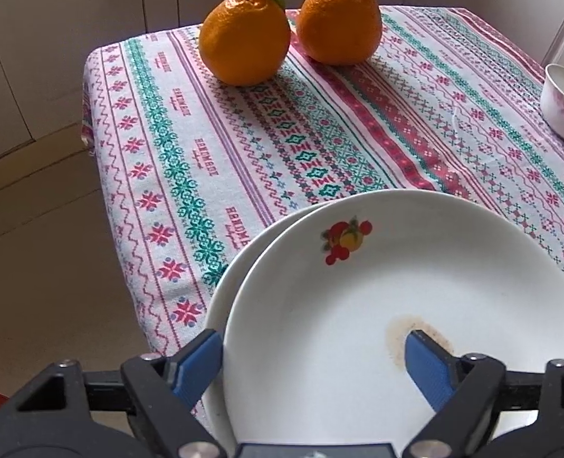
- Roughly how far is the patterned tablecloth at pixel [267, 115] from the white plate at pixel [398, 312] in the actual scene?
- 197 mm
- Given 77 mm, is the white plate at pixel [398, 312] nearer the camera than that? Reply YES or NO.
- NO
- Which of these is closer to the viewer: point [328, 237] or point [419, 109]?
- Point [328, 237]
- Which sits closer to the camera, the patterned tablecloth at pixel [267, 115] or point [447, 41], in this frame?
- The patterned tablecloth at pixel [267, 115]
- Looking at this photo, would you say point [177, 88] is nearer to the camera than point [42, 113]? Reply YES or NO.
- YES
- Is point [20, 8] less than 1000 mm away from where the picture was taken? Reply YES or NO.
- YES
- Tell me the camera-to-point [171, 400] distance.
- 77 mm
